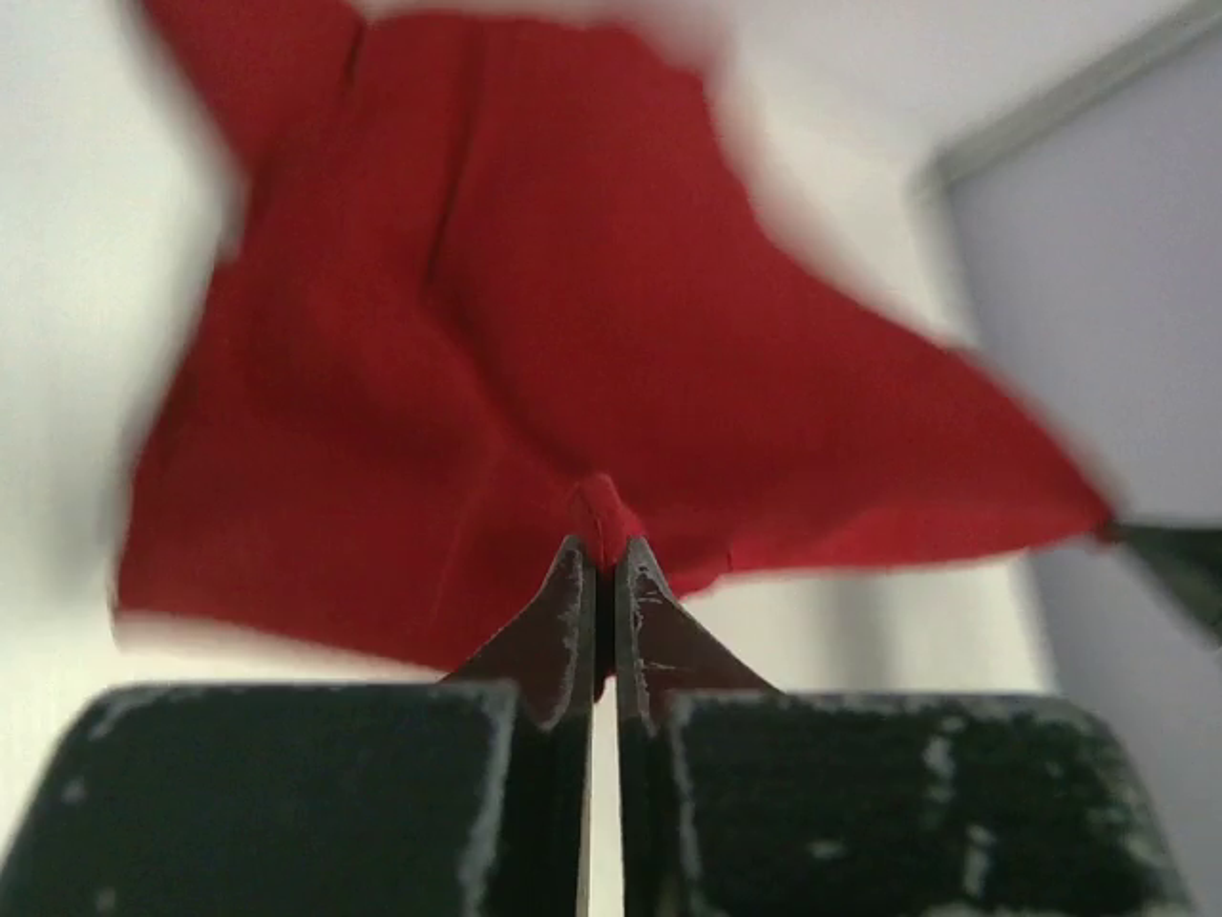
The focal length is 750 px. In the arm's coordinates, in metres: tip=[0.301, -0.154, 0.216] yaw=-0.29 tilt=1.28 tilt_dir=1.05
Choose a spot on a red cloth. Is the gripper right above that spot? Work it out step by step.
Red cloth: at (506, 323)
Spot straight below the gripper: (316, 634)
Gap right in the image ≈ 0.077 m
Gap up in the image ≈ 0.164 m
Image right, in the arm's axes = (cos(yaw), sin(yaw)) = (cos(-0.29), sin(-0.29)) = (0.958, -0.286)
Image up, in the arm's axes = (-sin(yaw), cos(yaw)) = (0.286, 0.958)
Move = gap right × image right + gap up × image up = 0.077 × (0.958, -0.286) + 0.164 × (0.286, 0.958) = (0.121, 0.135) m
New position = tip + move = (0.301, -0.154) + (0.121, 0.135) = (0.422, -0.019) m
Length of the move = √(0.121² + 0.135²) = 0.181 m
Lined up (within 0.02 m)? 0.181 ≥ 0.02, so no
